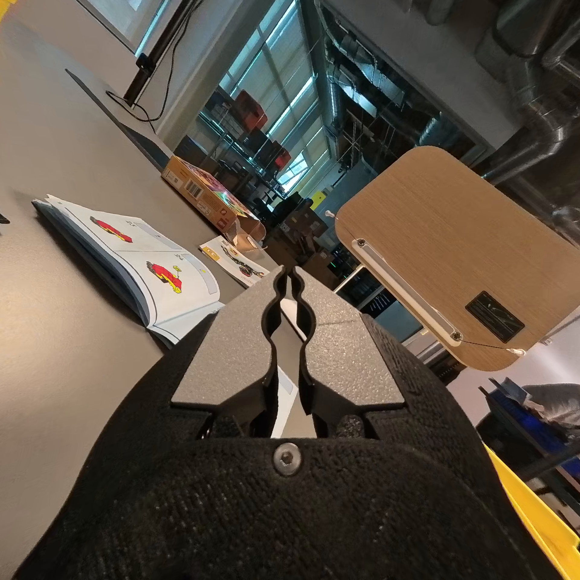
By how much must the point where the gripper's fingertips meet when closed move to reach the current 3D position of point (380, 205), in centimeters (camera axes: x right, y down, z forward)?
(15.4, -13.0, 26.0)

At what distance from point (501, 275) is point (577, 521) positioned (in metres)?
5.336

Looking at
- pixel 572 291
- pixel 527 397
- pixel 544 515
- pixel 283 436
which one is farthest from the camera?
pixel 527 397

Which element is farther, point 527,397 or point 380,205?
point 527,397

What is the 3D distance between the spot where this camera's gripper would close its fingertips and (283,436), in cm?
14.7

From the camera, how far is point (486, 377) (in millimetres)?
3535

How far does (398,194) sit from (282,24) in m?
4.818

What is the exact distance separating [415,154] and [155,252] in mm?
444

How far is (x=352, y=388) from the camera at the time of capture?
68mm

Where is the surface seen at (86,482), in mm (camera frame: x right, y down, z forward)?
(-42, 40, 50)

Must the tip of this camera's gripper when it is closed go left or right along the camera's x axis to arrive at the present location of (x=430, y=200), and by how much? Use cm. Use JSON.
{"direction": "right", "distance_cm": 23.2}

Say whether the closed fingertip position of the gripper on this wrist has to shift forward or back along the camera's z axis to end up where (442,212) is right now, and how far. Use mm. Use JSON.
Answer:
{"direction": "forward", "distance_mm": 243}

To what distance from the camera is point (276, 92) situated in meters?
4.472

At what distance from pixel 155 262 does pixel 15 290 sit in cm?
8.7

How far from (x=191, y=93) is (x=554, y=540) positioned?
3.904 metres

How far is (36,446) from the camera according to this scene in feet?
0.329

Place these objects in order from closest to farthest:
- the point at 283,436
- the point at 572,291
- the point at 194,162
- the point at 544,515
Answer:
1. the point at 283,436
2. the point at 544,515
3. the point at 572,291
4. the point at 194,162

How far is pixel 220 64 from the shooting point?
2.845 m

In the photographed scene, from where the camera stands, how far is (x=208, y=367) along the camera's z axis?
75 mm

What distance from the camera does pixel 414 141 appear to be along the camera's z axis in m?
3.852

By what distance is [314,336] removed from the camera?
0.282 ft

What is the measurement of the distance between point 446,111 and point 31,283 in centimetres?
321.8

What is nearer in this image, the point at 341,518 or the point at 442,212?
the point at 341,518

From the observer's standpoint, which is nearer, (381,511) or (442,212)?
(381,511)

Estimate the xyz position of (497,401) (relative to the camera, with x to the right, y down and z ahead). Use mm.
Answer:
(1668, 893, 1957)

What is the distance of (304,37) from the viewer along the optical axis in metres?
3.939

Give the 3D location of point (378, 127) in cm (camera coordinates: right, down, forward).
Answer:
(163.1, -297.7, 446.2)
